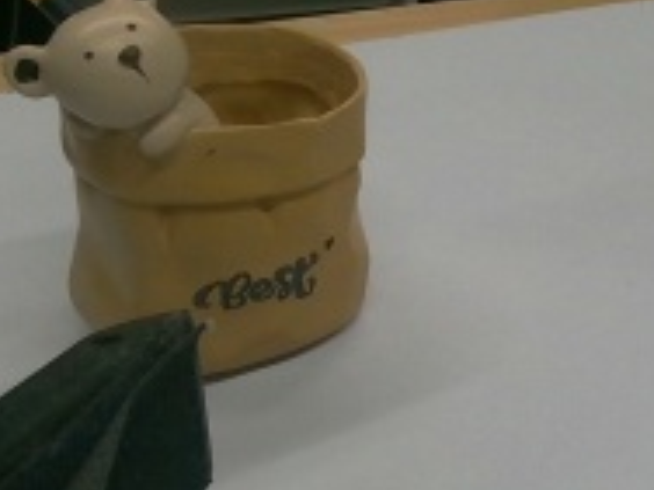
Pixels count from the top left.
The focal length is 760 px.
Can you tell if pixel [88, 22] is more than 0.12 metres away from the camera? Return a boolean.
true
Estimate depth: pixel [613, 102]. (in metres)
0.382
Measure how much further back pixel [540, 151] is relative to pixel [189, 262]. (in metres)
0.142
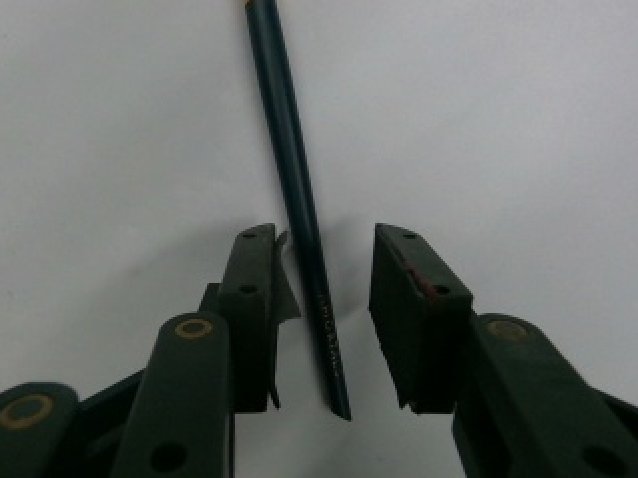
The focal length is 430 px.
Can you tell if pixel [128, 241] is more than 0.08 metres away from the camera? Return a boolean.
true
Estimate depth: pixel [527, 160]. (in metres)
0.119
Measure how much further back pixel [369, 54] is relative to pixel [226, 307]. (in metres)
0.039
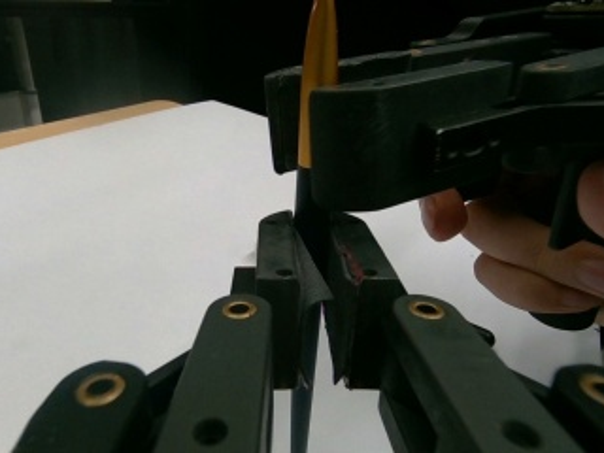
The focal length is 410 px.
Can you tell if pixel [402, 146] is more than 0.2 metres away from the camera? Return a boolean.
false
Estimate depth: pixel [70, 304]. (in metres)
0.219
Measure how much further back pixel [83, 27] is relative to pixel [510, 284]. (in metres)
1.752
